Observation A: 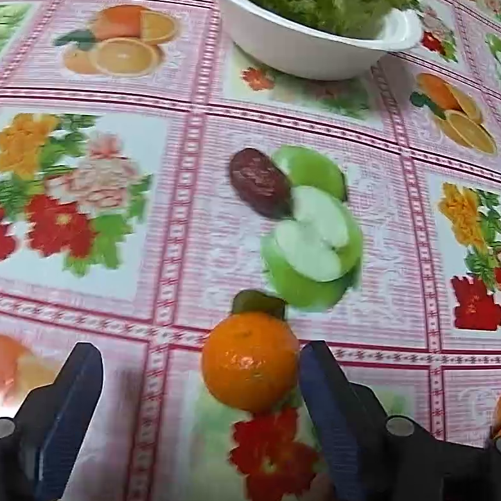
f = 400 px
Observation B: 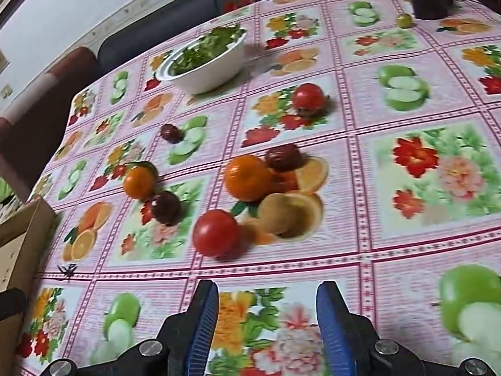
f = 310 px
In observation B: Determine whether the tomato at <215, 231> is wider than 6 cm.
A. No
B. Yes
A
